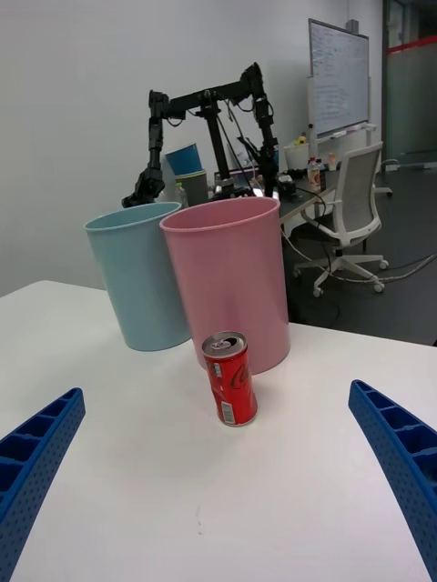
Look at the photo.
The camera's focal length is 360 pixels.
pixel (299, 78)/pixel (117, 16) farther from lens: pixel (299, 78)
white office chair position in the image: (350, 213)
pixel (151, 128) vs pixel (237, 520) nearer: pixel (237, 520)
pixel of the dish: can't see any dish
